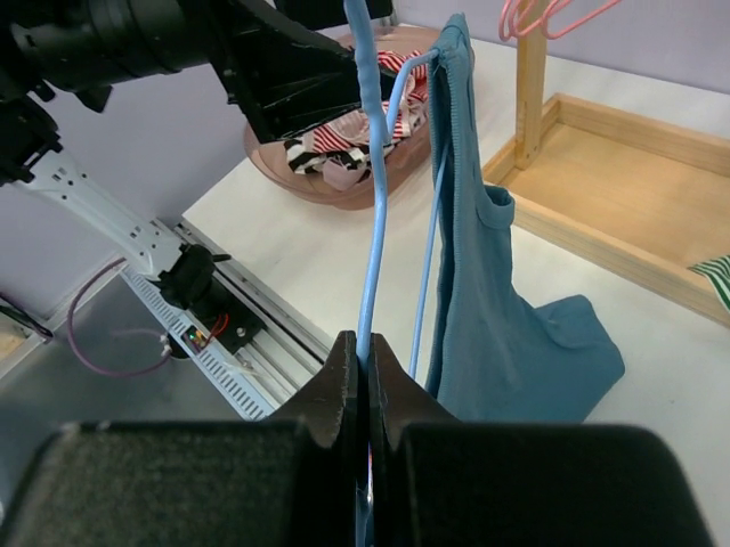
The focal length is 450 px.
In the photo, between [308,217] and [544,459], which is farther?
[308,217]

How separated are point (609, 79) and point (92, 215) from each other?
2.816ft

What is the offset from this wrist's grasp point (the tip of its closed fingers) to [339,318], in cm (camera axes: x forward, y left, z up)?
(52.7, 4.4, -4.1)

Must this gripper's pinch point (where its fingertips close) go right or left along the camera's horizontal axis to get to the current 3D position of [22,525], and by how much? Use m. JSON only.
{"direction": "left", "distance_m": 0.021}

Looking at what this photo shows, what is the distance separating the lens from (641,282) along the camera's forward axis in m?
0.574

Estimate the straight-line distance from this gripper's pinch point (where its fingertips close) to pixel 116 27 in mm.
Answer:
224

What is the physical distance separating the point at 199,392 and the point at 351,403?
65.8 cm

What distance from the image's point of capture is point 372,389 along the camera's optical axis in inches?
3.71

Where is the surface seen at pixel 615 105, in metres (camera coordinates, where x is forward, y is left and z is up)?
(0.761, -0.423, 0.298)

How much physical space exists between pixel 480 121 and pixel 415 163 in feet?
0.531

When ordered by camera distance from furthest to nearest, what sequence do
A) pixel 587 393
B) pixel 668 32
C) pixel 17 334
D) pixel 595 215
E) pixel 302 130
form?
1. pixel 17 334
2. pixel 668 32
3. pixel 595 215
4. pixel 587 393
5. pixel 302 130

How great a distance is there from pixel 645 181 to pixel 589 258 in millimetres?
163

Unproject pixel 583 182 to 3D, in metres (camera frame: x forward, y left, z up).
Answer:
(0.686, -0.331, 0.148)

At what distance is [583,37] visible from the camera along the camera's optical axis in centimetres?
80.6

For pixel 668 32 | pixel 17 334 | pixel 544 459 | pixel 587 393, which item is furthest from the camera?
pixel 17 334

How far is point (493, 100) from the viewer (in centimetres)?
84.7

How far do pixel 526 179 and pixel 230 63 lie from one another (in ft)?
1.949

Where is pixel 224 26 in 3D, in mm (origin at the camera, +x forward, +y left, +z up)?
(212, 70, 121)

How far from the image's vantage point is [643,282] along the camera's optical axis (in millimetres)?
571

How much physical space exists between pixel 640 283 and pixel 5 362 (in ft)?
3.471

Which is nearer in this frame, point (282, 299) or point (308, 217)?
point (282, 299)

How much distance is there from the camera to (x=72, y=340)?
2.617ft

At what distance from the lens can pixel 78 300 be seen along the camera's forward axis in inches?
33.36

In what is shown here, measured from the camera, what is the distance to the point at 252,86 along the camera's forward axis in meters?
0.234

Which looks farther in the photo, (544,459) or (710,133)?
(710,133)

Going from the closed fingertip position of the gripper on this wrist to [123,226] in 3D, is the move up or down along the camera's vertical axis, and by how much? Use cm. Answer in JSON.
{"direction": "up", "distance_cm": 8.5}

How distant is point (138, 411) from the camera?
0.683 metres
